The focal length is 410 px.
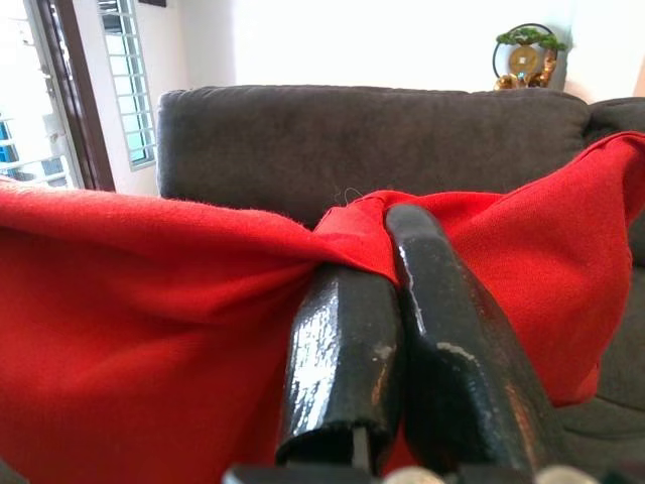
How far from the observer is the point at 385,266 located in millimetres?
66

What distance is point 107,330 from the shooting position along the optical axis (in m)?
0.089

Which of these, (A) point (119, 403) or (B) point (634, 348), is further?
(B) point (634, 348)

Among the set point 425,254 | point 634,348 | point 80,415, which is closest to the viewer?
point 425,254

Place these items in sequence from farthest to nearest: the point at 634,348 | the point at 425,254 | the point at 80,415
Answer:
1. the point at 634,348
2. the point at 80,415
3. the point at 425,254

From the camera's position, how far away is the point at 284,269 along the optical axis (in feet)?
0.233

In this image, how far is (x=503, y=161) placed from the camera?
0.520m

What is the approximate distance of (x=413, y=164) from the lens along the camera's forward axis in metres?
0.549

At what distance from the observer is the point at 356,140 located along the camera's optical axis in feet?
1.867

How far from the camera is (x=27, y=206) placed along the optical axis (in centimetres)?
7.6

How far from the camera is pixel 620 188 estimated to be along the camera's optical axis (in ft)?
0.299

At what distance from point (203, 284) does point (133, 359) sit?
0.025 m

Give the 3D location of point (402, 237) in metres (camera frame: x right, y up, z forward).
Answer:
(0.015, 0.000, 0.074)

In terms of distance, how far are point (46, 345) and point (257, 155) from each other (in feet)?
1.816

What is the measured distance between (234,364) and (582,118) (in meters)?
0.594

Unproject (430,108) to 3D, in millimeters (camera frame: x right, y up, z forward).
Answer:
(149, 172, 549)

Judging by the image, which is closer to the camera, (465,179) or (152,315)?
(152,315)

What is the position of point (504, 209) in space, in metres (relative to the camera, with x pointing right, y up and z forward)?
(0.044, 0.006, 0.096)

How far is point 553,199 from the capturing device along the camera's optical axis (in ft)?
0.308

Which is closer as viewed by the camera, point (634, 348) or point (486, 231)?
point (486, 231)

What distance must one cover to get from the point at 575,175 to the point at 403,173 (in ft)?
1.538

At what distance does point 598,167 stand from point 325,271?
0.232 feet

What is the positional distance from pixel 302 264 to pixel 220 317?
0.77 inches
